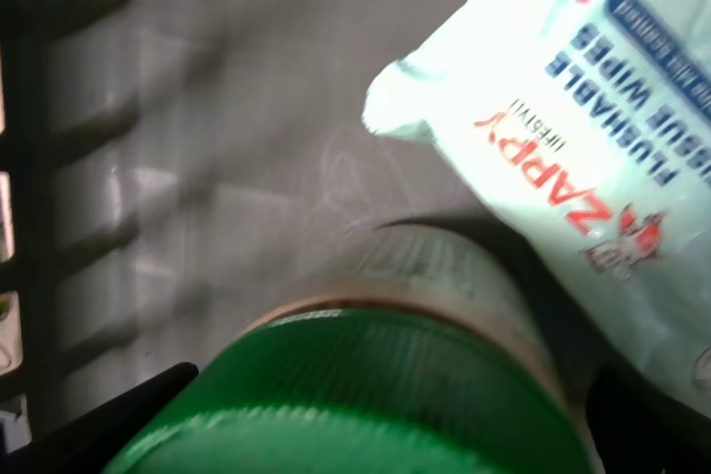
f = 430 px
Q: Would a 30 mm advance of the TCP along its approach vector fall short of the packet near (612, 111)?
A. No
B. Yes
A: A. No
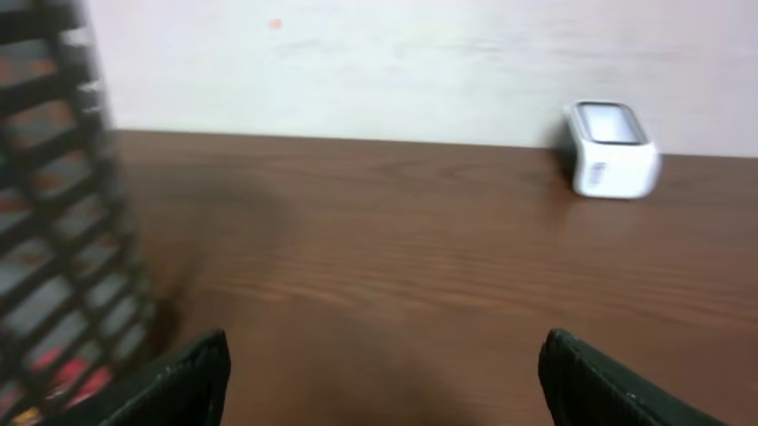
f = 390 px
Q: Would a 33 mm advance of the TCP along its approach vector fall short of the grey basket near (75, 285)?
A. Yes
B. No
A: A. Yes
